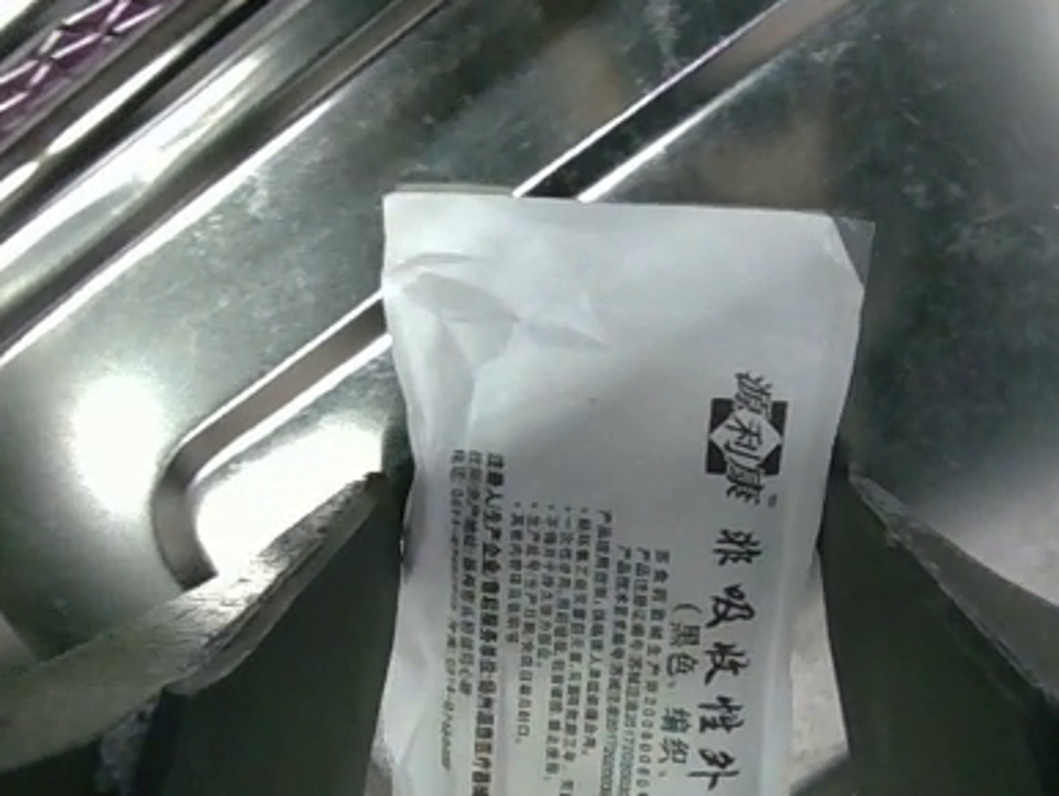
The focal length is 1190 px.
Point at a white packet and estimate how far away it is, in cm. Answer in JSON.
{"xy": [621, 336], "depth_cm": 13.1}
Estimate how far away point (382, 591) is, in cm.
13.7
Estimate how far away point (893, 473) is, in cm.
15.5
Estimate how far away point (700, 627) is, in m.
0.142
